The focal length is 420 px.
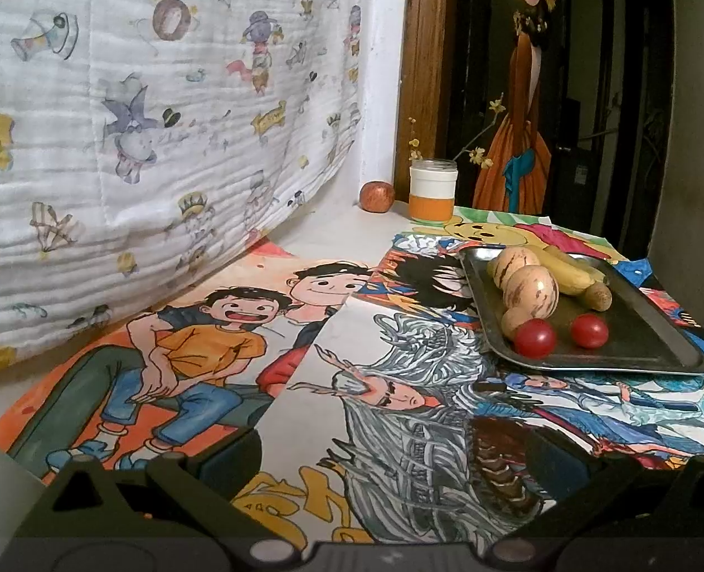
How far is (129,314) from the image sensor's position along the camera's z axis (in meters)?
0.273

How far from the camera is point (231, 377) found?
0.244 metres

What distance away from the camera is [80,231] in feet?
0.685

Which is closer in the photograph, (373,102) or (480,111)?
(373,102)

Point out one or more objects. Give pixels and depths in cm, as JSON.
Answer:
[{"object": "patterned white cloth", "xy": [110, 112], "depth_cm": 21.3}, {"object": "tomatoes", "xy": [534, 338], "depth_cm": 26.8}, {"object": "dark metal tray", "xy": [645, 334], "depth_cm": 31.4}]

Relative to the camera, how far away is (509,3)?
94.2 centimetres

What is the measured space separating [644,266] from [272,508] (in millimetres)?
567

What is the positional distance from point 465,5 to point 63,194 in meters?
0.994

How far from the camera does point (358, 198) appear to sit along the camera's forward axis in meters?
0.813

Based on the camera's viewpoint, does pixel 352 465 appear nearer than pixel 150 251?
Yes

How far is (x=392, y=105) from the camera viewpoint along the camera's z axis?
29.69 inches

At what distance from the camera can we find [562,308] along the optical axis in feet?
1.210

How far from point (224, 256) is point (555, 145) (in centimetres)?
149.0

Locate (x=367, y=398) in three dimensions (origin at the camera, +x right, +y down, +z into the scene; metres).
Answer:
(0.008, 0.063, 0.225)

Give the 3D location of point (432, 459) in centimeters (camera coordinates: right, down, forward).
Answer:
(3.7, 8.0, 17.7)

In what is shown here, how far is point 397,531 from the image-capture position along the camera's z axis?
0.137m

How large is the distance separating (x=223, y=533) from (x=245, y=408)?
162 millimetres

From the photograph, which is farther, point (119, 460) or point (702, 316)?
point (702, 316)
